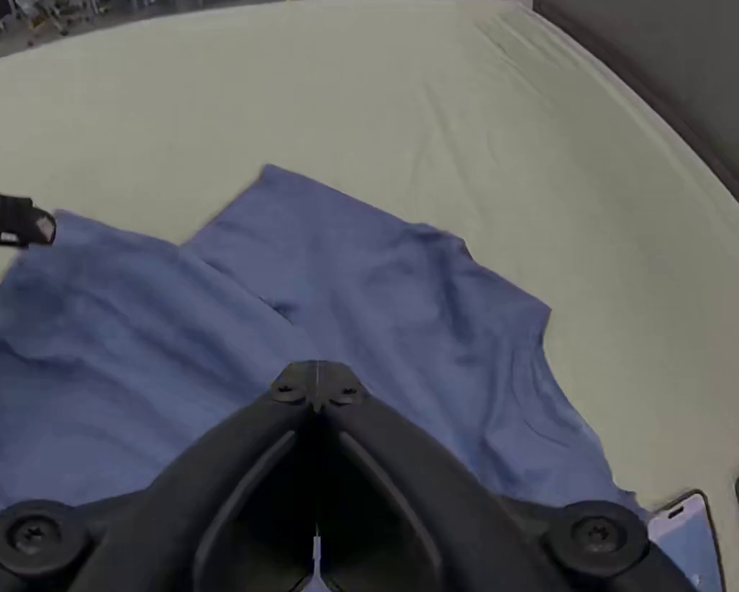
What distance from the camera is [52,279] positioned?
1.208ft

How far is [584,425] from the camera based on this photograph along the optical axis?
1.014 feet

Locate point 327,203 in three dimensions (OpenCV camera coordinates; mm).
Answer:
(-46, -102, 444)

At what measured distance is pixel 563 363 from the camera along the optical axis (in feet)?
1.12

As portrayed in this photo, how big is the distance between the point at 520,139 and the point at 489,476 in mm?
435

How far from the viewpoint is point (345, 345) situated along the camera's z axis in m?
0.35

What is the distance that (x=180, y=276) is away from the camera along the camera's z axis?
38.1cm

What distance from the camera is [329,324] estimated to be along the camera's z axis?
36.0 centimetres

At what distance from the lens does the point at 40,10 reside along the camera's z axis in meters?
2.10

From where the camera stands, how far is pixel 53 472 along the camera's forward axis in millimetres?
260

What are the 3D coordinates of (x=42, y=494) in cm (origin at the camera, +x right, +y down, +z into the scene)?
(-25.7, 18.7, 24.8)

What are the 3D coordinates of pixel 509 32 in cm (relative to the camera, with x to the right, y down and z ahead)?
(34.4, -57.8, 77.6)

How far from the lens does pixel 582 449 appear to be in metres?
0.30

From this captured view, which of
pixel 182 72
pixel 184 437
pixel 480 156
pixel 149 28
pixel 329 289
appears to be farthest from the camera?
pixel 149 28

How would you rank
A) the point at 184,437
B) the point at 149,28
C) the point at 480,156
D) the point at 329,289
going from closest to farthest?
1. the point at 184,437
2. the point at 329,289
3. the point at 480,156
4. the point at 149,28

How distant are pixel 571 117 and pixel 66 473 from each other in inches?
30.37

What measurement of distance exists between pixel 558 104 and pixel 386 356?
523 mm

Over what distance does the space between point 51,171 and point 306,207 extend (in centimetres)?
42.4

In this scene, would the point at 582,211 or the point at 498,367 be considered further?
the point at 582,211

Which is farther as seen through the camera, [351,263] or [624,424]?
[351,263]

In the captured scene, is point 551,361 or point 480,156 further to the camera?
point 480,156

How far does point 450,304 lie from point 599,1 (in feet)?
2.71

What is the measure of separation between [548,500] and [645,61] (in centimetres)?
77.0
